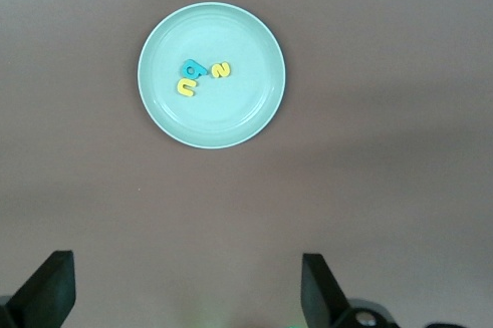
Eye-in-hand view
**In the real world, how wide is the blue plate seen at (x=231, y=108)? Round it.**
About 20 cm.

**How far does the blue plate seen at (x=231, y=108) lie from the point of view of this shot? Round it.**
About 55 cm.

